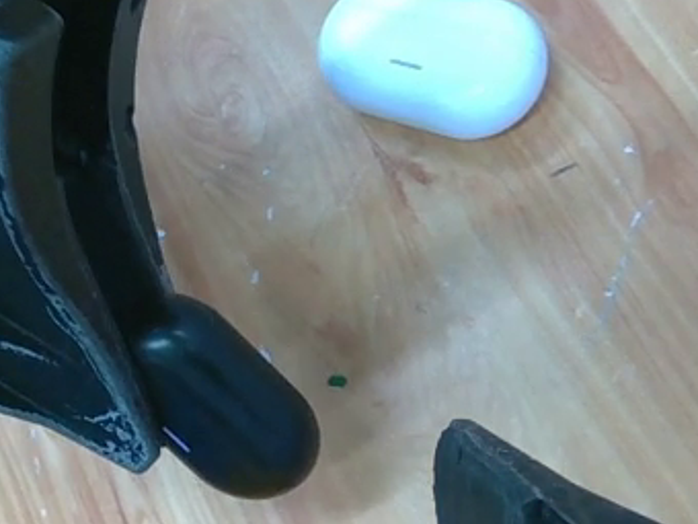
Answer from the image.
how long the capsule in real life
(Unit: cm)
Best guess, 5.6 centimetres.
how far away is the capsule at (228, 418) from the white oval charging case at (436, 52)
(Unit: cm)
Estimated: 11.5 centimetres.
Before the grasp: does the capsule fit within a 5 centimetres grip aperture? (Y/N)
Y
